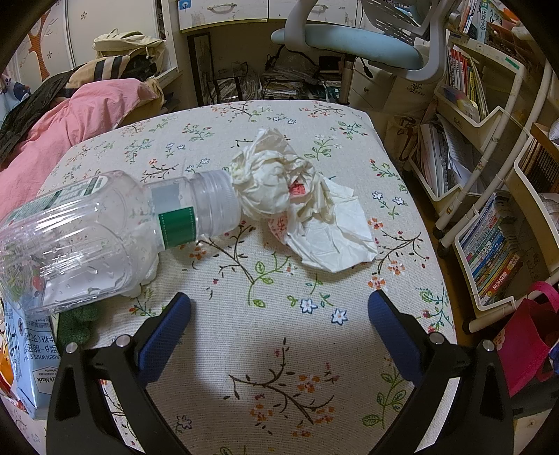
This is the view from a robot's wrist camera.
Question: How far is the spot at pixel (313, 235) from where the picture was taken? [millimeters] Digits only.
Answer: 120

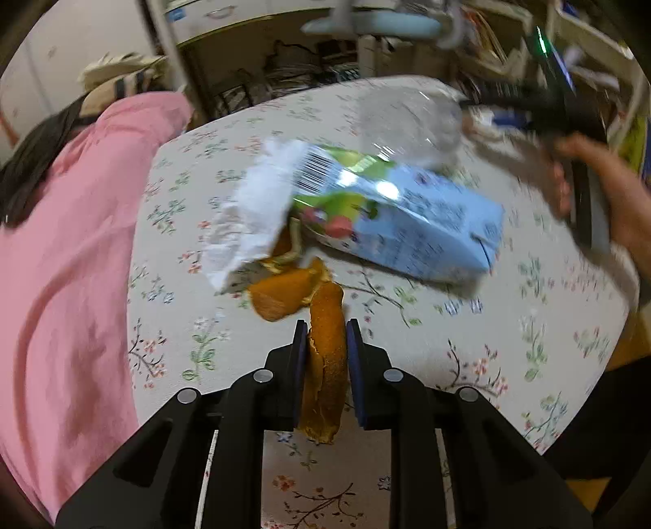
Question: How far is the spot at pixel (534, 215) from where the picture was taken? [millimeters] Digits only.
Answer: 170

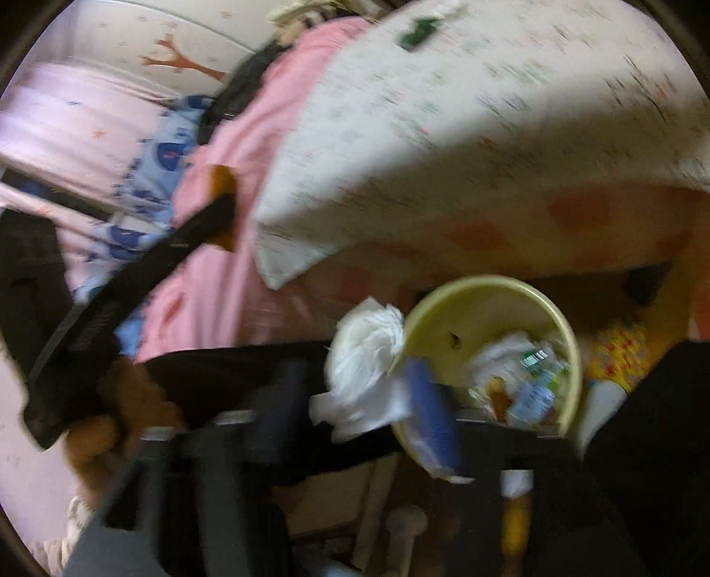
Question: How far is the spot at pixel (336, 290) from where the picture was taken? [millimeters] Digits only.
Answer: 390

